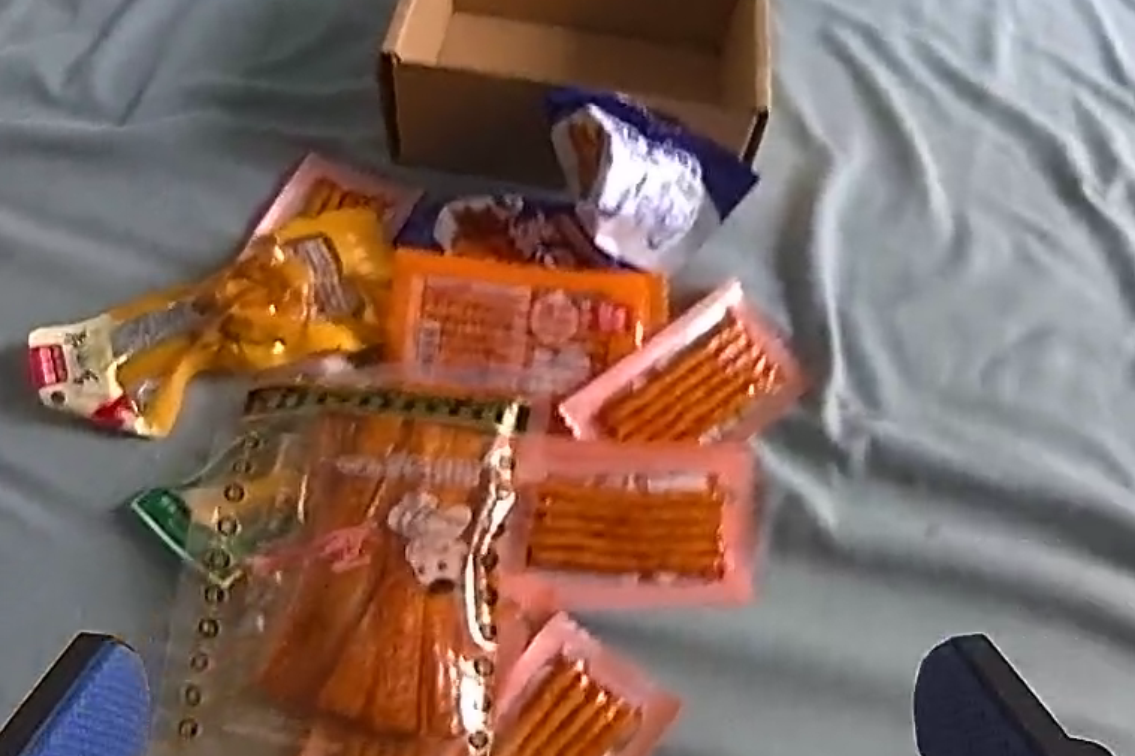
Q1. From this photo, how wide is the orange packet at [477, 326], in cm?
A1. 5.7

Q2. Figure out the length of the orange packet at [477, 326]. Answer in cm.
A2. 11.5

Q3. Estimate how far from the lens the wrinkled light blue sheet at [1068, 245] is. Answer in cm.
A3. 44.8

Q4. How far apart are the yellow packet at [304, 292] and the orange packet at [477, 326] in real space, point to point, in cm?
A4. 7.8

